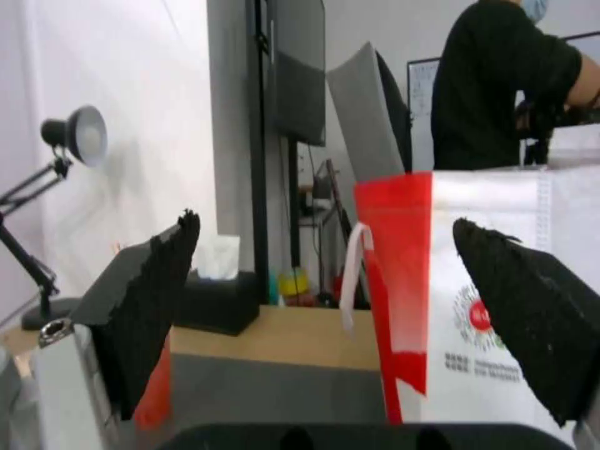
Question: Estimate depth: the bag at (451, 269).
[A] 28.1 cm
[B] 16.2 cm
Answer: [A] 28.1 cm

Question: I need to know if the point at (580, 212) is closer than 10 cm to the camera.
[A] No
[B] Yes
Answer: [A] No

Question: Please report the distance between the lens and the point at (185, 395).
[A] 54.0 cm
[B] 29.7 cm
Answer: [A] 54.0 cm

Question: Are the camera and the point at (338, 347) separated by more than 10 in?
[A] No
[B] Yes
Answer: [B] Yes

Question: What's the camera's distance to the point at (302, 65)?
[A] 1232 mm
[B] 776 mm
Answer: [A] 1232 mm

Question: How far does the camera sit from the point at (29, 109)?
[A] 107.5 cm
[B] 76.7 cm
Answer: [A] 107.5 cm

